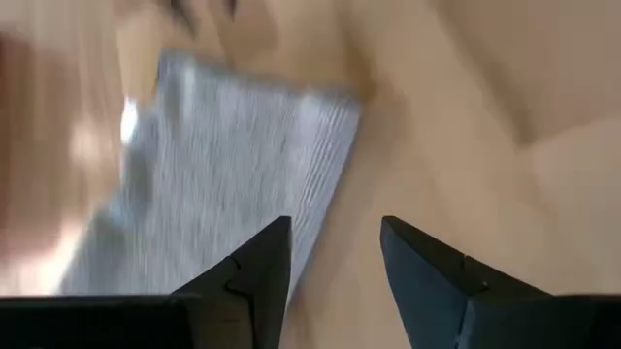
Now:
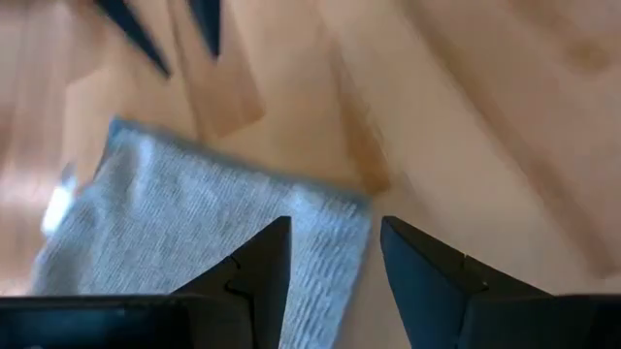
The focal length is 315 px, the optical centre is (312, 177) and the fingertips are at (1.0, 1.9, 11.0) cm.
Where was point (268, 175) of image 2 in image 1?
[283, 93]
